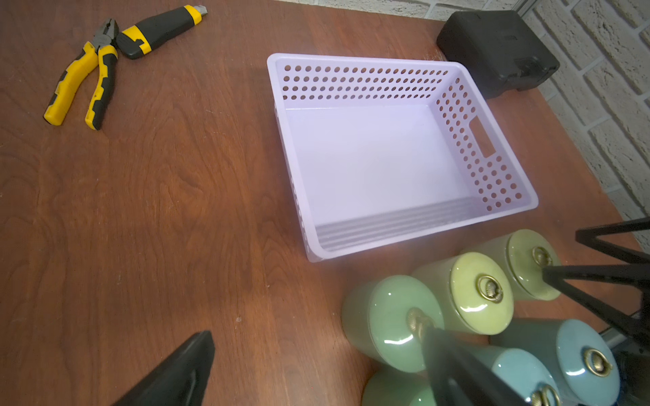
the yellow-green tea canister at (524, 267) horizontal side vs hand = right
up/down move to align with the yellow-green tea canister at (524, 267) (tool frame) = 95 mm down
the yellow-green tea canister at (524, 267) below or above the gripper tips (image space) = above
